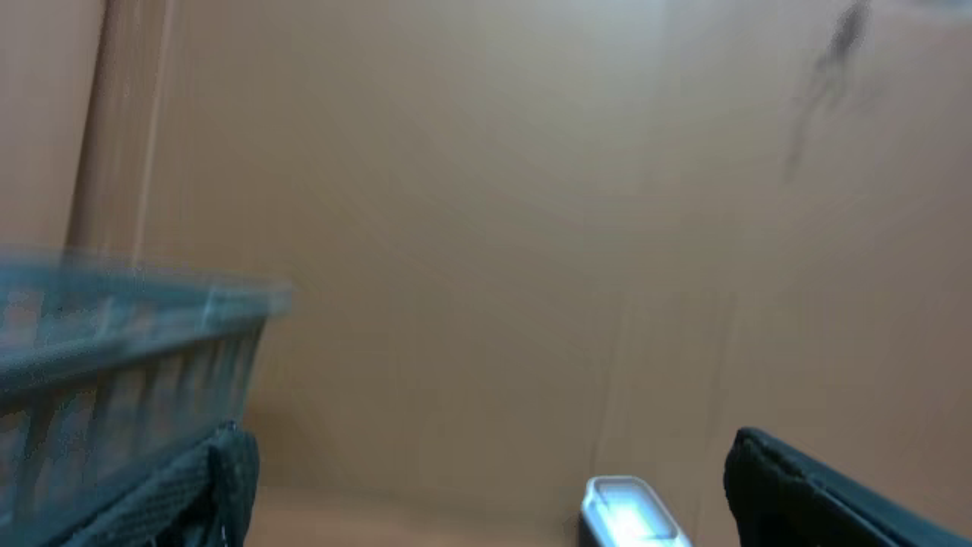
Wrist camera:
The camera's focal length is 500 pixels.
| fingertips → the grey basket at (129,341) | 22.7 cm. |
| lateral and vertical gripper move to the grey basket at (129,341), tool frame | Left by 17.5 cm, down by 6.3 cm. |
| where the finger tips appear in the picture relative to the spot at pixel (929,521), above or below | Above. |
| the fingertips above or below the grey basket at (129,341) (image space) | Below. |
